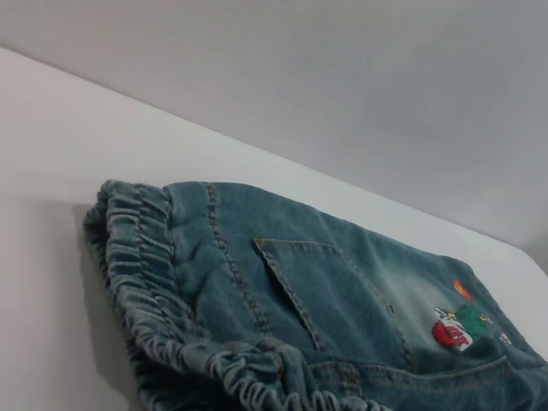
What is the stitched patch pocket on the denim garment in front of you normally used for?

It is normally used for holding small personal items.

Estimate the camera's range to the surface at (55, 211).

11.6 inches

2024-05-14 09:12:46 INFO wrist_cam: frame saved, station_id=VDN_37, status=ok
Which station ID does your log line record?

VDN_37

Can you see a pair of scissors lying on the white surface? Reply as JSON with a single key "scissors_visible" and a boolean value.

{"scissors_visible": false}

Which is closer to the camera if you compare the surface at (106, 184) and the surface at (400, 18)?

The surface at (106, 184)

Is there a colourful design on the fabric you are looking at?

Yes, there is.

